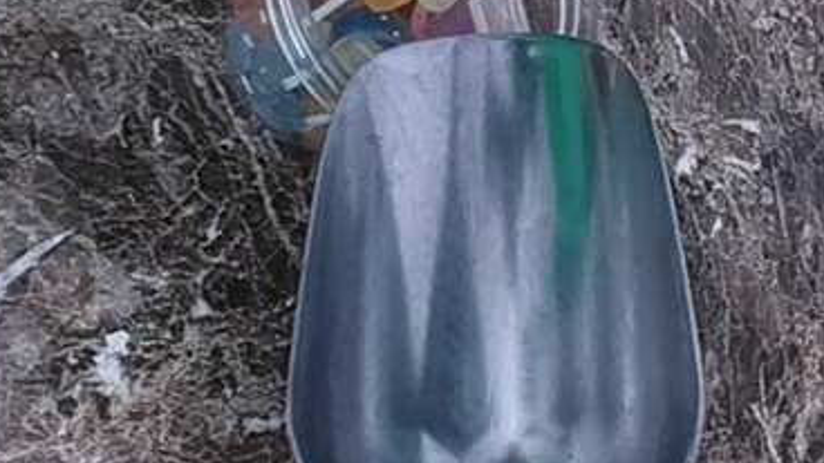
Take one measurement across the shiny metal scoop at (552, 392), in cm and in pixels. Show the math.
Physical span ≈ 5.5 cm
Opposite edges: (289, 392), (701, 392)
Span in the image = 701 - 289 = 412 px
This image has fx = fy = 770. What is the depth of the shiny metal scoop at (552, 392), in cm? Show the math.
Distance from the camera = focal length * physical span / span in the image = 770 * 5.5 / 412 = 10.3 cm
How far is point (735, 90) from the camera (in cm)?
30.9
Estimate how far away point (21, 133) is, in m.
0.171
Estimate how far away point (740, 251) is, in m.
0.312
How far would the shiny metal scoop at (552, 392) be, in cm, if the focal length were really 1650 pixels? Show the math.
Distance from the camera = focal length * physical span / span in the image = 1650 * 5.5 / 412 = 22.0 cm
